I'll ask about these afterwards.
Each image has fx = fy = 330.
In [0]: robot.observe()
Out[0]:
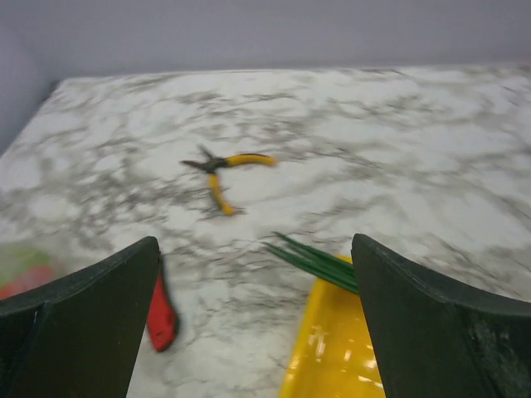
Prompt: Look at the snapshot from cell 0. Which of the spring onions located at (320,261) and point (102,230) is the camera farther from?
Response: point (102,230)

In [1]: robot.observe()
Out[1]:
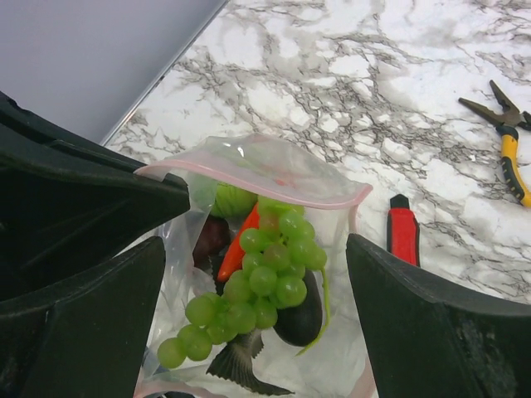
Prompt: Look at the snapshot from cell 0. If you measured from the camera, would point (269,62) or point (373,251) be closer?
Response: point (373,251)

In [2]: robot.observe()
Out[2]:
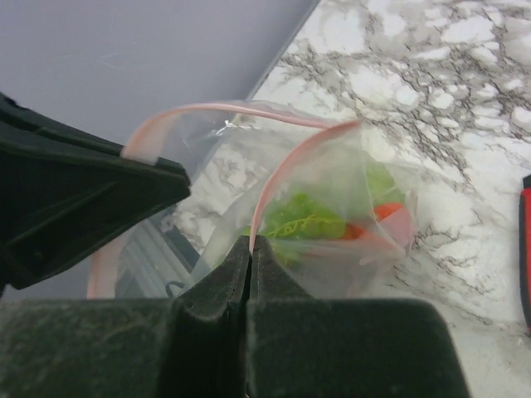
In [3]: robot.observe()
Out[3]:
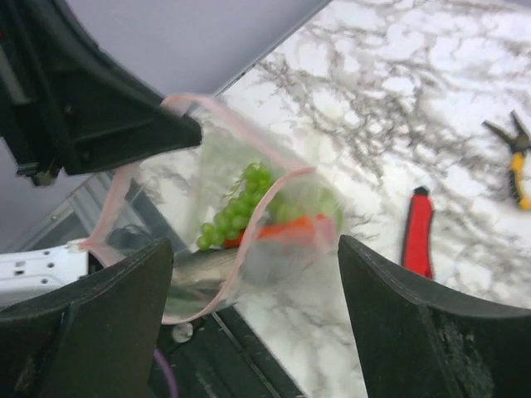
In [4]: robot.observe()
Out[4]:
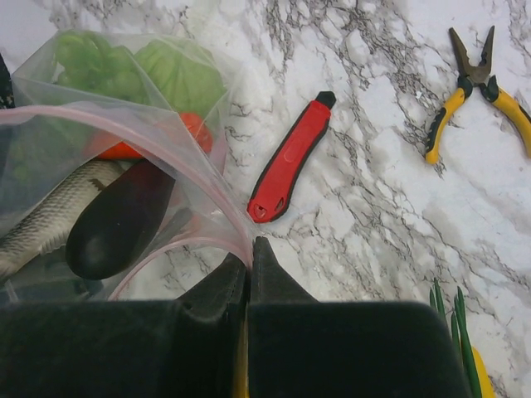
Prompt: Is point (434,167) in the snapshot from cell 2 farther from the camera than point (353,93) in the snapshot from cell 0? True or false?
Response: false

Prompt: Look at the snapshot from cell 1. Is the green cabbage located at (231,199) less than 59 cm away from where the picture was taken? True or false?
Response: true

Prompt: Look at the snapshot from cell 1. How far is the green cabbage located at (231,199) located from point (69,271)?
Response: 20.3 cm

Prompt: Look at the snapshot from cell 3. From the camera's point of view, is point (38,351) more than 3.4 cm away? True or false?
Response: true

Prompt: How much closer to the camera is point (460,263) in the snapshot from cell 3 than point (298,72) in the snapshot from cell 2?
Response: 11.4 cm

